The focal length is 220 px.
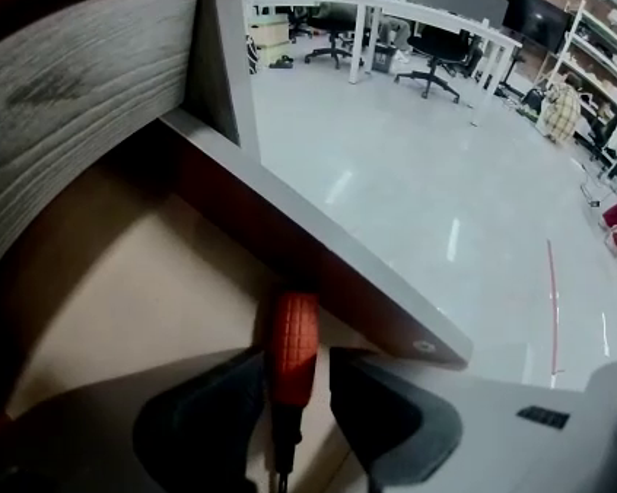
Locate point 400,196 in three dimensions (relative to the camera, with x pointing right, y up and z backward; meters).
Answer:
(0.444, 0.242, -1.008)

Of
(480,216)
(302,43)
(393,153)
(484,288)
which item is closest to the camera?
(484,288)

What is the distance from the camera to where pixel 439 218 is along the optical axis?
37.60 inches

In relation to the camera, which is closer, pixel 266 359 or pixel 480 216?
pixel 266 359

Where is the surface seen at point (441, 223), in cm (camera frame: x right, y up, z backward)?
(61.7, 10.4, -93.7)

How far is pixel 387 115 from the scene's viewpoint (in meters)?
1.44

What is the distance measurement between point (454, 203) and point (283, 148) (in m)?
0.96

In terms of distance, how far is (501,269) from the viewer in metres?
0.83

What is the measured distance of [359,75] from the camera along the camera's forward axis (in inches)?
74.27

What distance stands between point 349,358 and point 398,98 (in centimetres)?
219.2

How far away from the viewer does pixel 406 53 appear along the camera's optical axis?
2.37 meters

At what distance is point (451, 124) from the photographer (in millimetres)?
1473

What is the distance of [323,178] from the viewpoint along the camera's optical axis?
1.04 metres

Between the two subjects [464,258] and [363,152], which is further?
[363,152]

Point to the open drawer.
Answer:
(120,301)

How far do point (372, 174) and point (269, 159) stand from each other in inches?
21.39

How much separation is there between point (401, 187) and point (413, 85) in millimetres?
1744

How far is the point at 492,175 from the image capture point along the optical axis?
46.15 inches

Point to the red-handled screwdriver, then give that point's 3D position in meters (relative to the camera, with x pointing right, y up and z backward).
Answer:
(293, 331), at (-0.007, -0.040, -0.099)
